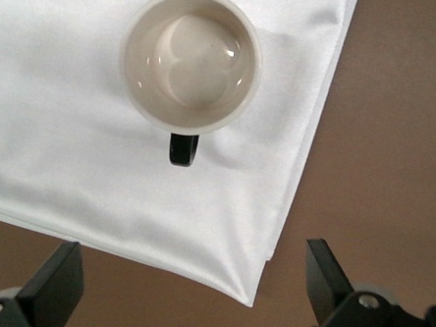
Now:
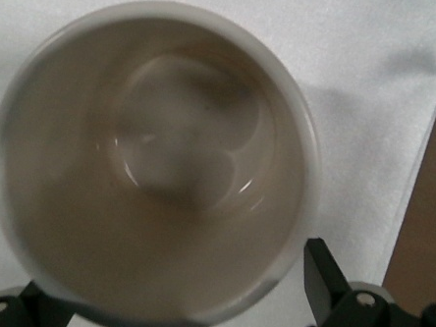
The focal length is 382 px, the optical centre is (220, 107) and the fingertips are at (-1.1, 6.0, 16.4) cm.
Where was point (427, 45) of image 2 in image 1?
[331, 7]
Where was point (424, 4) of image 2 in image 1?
out of view
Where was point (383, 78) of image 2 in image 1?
[309, 26]
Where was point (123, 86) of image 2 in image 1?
[163, 33]
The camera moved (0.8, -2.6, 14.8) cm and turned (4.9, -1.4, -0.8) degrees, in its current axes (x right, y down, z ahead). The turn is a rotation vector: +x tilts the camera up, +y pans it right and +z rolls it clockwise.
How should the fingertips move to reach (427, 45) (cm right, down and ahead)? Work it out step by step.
Same point in image 1: (331, 7)
Lens distortion: small
Without the rotation = (331, 7) rotated by (-4.9, 1.4, 0.8) degrees = (340, 42)
Parallax in x = 340 - 427 = -87 px
Pixels from centre = 340 - 220 = 120 px
Depth = (focal length * move right - pixels from centre * move ahead) / parallax = (382 * 0.8 - 120 * 14.8) / (-87) = (305.6 - 1776) / (-87) = -1470.4 / (-87) = 16.9 cm
Right of the camera ≈ 9.3 cm
Down from the camera ≈ -2.8 cm
From the fingertips = (right, down, depth) - fingertips = (9.3, -2.8, 16.9) - (-1.1, 6.0, 16.4) = (10.4, -8.8, 0.5) cm
Between the fingers? no
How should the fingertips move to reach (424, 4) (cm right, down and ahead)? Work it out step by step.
Same point in image 1: out of view, so can't triangulate
Depth by eye ≈ 17.3 cm
Right of the camera ≈ 9.4 cm
Down from the camera ≈ -4.7 cm
From the fingertips = (right, down, depth) - fingertips = (9.4, -4.7, 17.3) - (-1.1, 6.0, 16.4) = (10.5, -10.7, 0.9) cm
Between the fingers? no
